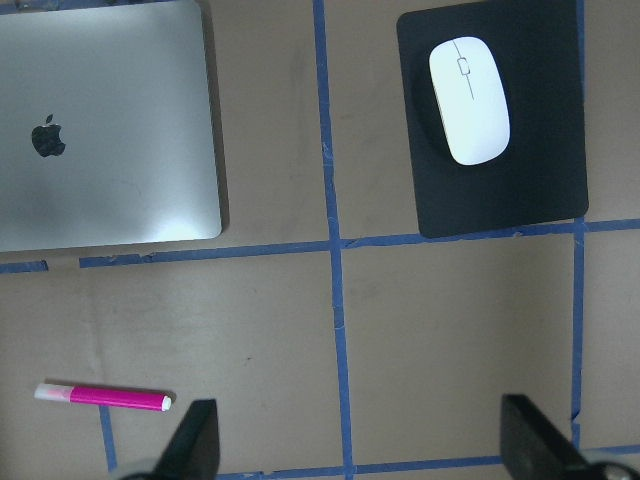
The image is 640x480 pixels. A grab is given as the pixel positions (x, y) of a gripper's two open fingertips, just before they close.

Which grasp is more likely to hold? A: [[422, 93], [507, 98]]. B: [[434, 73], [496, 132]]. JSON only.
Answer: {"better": "A", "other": "too_narrow"}

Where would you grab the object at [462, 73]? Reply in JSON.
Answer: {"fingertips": [[423, 114], [507, 91]]}

